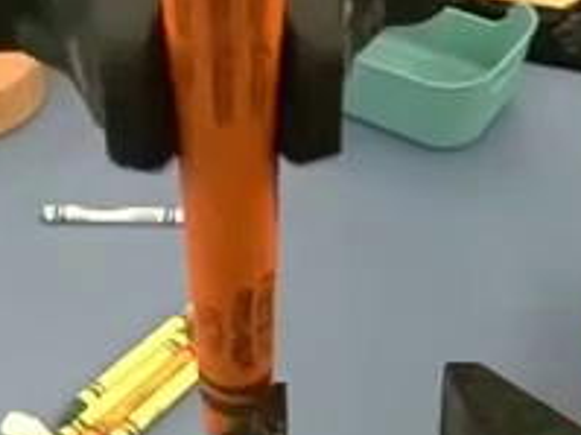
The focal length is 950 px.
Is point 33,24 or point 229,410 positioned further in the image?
point 33,24

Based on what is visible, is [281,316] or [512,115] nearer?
[281,316]

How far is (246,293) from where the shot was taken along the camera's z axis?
0.280 ft

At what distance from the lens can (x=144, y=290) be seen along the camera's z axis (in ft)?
1.567

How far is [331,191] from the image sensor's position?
21.89 inches

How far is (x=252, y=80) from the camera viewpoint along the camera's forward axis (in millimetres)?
69

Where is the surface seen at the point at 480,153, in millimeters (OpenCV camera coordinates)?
(117, -40, 596)

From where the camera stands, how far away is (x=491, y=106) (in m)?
0.590

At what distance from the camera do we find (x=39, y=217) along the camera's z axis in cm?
52.3

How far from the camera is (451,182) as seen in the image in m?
0.567

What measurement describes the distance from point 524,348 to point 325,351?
9.5 centimetres

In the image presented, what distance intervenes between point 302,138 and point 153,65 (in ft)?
0.043

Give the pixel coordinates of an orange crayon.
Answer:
(223, 33)

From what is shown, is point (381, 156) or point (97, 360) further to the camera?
point (381, 156)

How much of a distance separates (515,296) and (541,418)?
0.407 m

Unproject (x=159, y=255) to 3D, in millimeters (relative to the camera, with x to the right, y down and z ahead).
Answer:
(-70, 20, 501)

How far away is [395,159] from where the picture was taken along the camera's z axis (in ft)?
1.921

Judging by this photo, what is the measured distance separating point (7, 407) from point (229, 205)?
36.2cm
